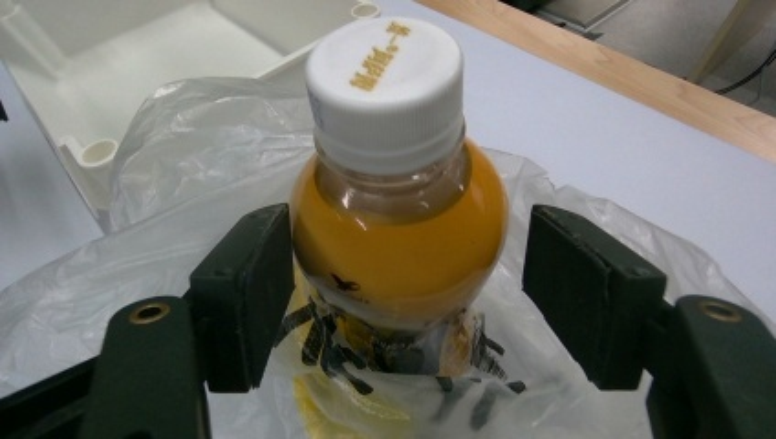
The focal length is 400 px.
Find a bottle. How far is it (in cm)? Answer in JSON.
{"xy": [399, 200], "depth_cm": 7.6}
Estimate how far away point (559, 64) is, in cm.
36.9
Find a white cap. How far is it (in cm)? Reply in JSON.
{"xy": [412, 94], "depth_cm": 6.1}
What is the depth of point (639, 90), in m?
0.341
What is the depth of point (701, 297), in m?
0.067
